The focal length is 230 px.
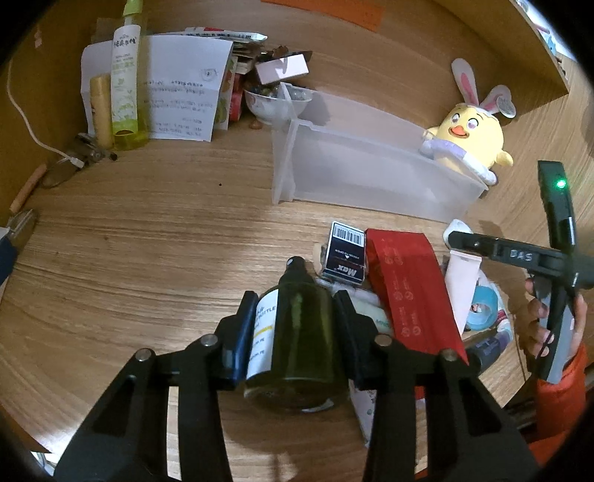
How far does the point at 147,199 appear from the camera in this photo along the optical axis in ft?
0.545

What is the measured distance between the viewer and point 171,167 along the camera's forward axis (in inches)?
7.95

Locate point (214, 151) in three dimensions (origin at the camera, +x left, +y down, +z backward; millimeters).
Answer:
(96, -104, -239)

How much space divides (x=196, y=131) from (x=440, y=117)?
49.6cm

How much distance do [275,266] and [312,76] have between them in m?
0.353

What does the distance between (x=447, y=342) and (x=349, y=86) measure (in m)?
0.421

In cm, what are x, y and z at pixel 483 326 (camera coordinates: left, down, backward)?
(-16.6, 7.7, -14.1)

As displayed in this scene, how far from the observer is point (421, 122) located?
40.3 centimetres

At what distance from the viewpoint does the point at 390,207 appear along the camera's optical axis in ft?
0.738

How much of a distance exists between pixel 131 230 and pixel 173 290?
68 millimetres

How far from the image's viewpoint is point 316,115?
0.926 feet

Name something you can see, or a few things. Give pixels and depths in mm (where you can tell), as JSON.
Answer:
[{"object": "dark green bottle", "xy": [301, 334], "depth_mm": 80}, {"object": "wooden table", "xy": [149, 241], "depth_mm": 141}, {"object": "yellow plush chick", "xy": [470, 139], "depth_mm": 299}, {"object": "clear plastic bin", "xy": [371, 167]}, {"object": "red packet", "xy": [408, 293], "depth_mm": 130}]

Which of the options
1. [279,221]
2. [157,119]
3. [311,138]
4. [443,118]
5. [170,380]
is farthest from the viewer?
[443,118]

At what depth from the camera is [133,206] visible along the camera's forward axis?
0.516 ft

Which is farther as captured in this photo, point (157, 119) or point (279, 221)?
point (157, 119)

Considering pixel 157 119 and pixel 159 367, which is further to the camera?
pixel 157 119

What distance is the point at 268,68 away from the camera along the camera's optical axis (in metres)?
0.253

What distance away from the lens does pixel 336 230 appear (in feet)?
0.542
